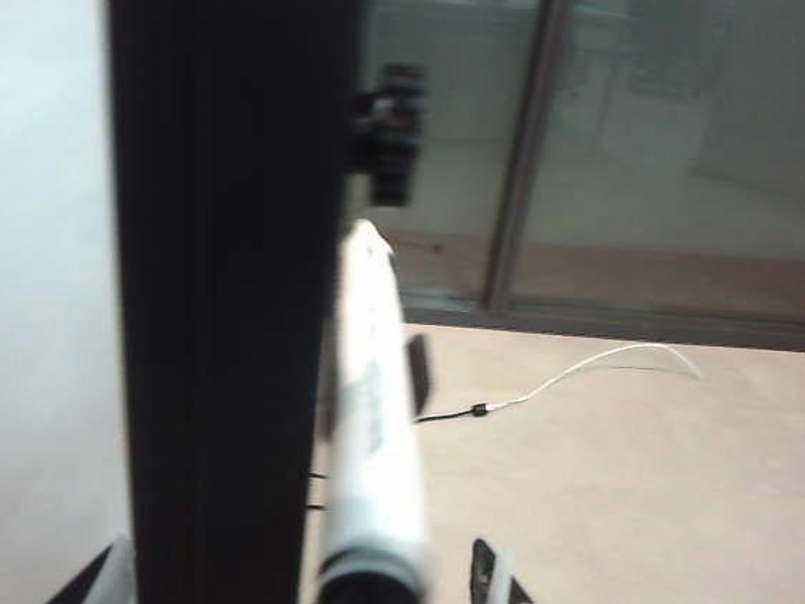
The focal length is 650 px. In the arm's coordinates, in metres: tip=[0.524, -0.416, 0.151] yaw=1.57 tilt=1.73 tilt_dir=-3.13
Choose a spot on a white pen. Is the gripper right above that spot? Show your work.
White pen: at (370, 453)
Spot straight below the gripper: (302, 548)
Gap right in the image ≈ 0.009 m
Gap up in the image ≈ 0.011 m
Image right, in the arm's axes = (cos(yaw), sin(yaw)) = (cos(1.57), sin(1.57)) = (0.001, 1.000)
Image up, in the arm's axes = (-sin(yaw), cos(yaw)) = (-1.000, 0.001)
Move = gap right × image right + gap up × image up = 0.009 × (0.001, 1.000) + 0.011 × (-1.000, 0.001) = (-0.011, 0.009) m
Target = tip + move = (0.524, -0.416) + (-0.011, 0.009) = (0.513, -0.407) m
Length of the move = √((-0.011)² + 0.009²) = 0.014 m
Lined up (within 0.02 m)? 0.014 < 0.02, so yes
